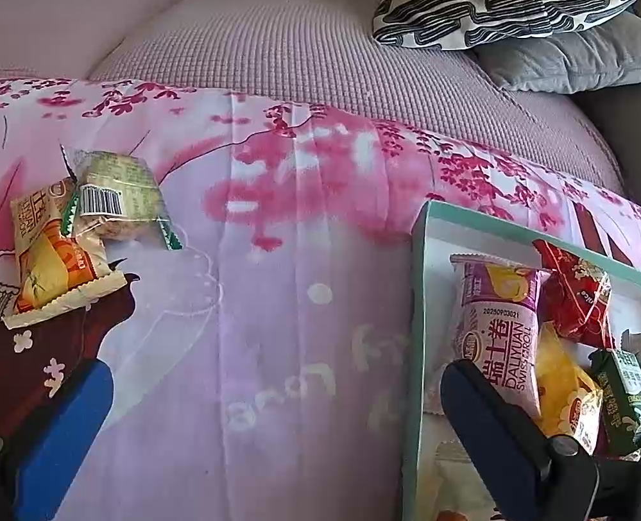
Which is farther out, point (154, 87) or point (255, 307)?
Point (154, 87)
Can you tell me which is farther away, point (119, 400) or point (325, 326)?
Point (325, 326)
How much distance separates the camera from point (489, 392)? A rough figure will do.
About 92mm
